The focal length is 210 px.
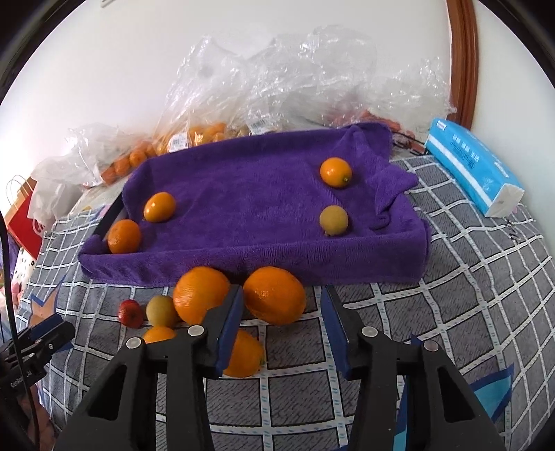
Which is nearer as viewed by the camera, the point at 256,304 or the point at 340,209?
the point at 256,304

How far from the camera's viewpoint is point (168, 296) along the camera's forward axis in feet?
0.455

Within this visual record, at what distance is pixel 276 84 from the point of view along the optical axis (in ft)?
0.874

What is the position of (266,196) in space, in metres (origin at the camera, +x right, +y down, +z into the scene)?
(-0.016, -0.042, 0.224)

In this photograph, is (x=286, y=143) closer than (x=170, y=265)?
No

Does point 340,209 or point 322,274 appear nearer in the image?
point 322,274

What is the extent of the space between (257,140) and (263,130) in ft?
0.150

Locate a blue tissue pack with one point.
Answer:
[475, 170]

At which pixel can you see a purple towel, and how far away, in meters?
(263, 205), 0.215 meters

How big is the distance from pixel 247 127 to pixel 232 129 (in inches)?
0.94

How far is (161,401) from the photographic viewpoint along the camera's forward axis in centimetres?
9.6

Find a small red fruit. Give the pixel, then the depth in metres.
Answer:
[130,313], 0.132 metres

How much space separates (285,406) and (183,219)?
0.200 m

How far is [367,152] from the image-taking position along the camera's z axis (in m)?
0.215

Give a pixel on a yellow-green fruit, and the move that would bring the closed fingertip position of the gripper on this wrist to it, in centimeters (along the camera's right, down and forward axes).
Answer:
[333, 220], offset (4.1, -4.9, 3.9)

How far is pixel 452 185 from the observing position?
7.68 inches

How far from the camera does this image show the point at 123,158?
1.102 ft

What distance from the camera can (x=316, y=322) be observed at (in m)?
0.134

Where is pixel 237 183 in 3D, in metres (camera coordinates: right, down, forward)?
(-0.054, -0.063, 0.248)

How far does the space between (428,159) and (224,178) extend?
11.28 inches

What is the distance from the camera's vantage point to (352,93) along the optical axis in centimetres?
24.5
